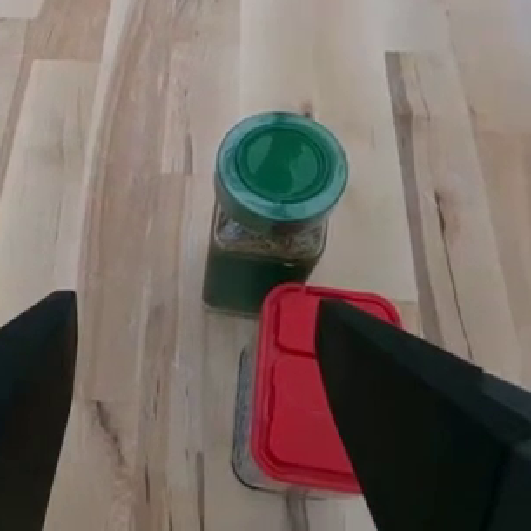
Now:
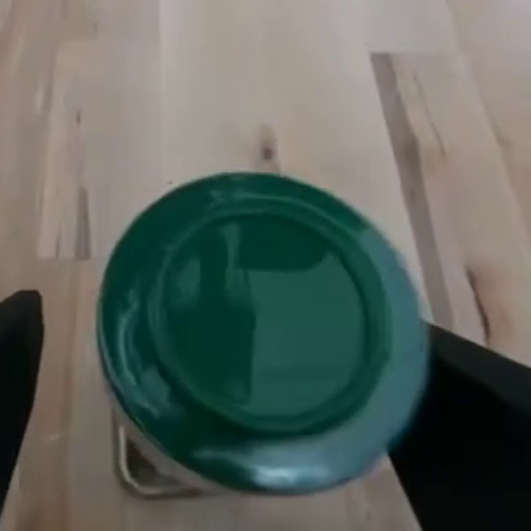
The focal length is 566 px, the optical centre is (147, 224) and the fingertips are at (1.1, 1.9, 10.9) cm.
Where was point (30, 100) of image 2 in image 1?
[155, 80]
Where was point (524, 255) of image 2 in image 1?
[477, 187]
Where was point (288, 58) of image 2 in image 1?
[326, 55]
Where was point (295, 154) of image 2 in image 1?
[326, 116]
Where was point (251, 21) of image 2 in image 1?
[303, 31]
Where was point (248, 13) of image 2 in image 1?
[301, 25]
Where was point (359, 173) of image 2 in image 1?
[368, 129]
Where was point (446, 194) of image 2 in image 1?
[427, 145]
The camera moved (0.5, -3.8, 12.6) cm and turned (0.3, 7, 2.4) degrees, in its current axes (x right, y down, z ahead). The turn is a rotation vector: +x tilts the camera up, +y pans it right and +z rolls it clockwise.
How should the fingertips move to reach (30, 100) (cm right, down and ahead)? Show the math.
Match in image 1: (155, 80)
Lens distortion: small
Without the rotation = (155, 80) rotated by (-0.3, -7, -2.4) degrees = (80, 83)
Disparity in x = 80 - 30 = 50 px
Pixels from centre = 80 - 147 = -67 px
Depth = (focal length · move right - pixels from centre · move ahead) / disparity = (566 · 0.5 - (-67) · 12.6) / 50 = (283 - (-844.2)) / 50 = 1127.2 / 50 = 22.5 cm
Right of the camera = (x - centre x) · depth / focal length = (30 - 147) · 22.5 / 566 = -4.7 cm
Down from the camera = (y - centre y) · depth / focal length = (100 - 224) · 22.5 / 566 = -4.9 cm
Offset = (right, down, depth) - fingertips = (-4.7, -4.9, 22.5) - (1.1, 1.9, 10.9) = (-5.8, -6.8, 11.6) cm
Between the fingers? no
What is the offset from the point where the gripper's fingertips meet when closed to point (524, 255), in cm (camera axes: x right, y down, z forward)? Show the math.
Match in image 1: (477, 187)
Lens distortion: small
Without the rotation = (477, 187) rotated by (-0.3, -7, -2.4) degrees = (388, 181)
Disparity in x = 388 - 524 = -136 px
Pixels from centre = 388 - 147 = 241 px
Depth = (focal length · move right - pixels from centre · move ahead) / disparity = (566 · 0.5 - 241 · 12.6) / (-136) = (283 - 3036.6) / (-136) = -2753.6 / (-136) = 20.2 cm
Right of the camera ≈ 13.6 cm
Down from the camera ≈ 1.1 cm
Offset = (right, down, depth) - fingertips = (13.6, 1.1, 20.2) - (1.1, 1.9, 10.9) = (12.5, -0.8, 9.3) cm
Between the fingers? no
